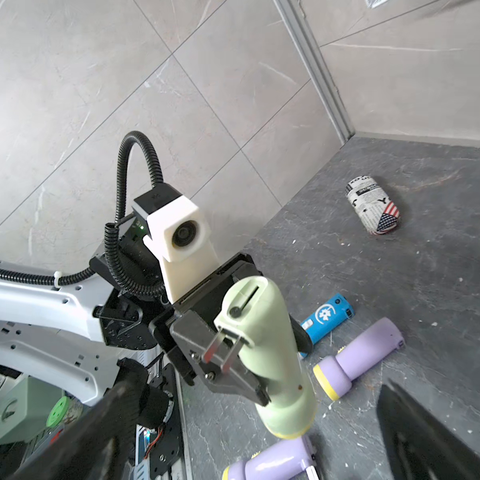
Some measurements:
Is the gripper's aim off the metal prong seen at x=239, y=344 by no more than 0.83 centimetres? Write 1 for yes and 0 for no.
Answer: 0
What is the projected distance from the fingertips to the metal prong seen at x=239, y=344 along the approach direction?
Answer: 3.7 centimetres
